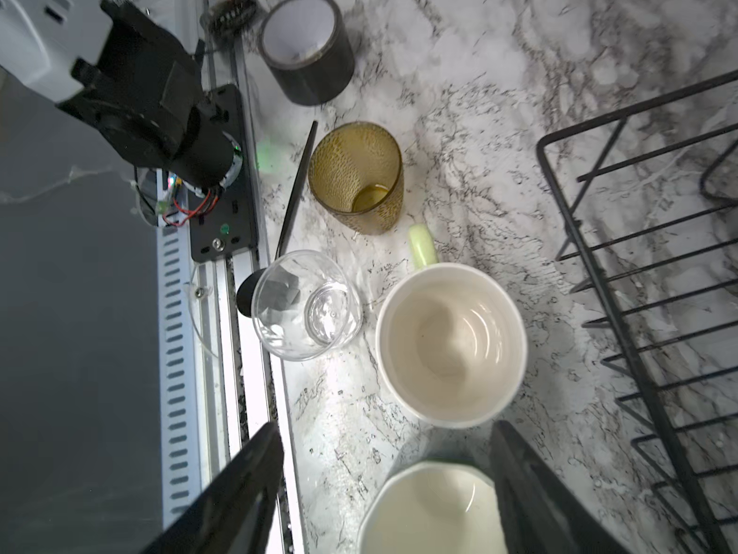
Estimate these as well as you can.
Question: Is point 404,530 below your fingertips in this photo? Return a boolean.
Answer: True.

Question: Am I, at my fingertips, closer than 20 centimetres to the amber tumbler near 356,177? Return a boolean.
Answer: false

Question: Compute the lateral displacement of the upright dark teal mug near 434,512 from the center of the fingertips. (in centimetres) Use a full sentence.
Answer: The side offset from the fingertips to the upright dark teal mug near 434,512 works out to 4 centimetres right.

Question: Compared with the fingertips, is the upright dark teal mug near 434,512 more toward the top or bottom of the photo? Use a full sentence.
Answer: The upright dark teal mug near 434,512 is nearer the bottom of the photo than the fingertips.

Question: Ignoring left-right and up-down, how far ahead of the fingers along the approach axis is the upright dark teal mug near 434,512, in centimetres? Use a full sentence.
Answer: The along-axis distance from the fingertips to the upright dark teal mug near 434,512 works out to 7 centimetres.

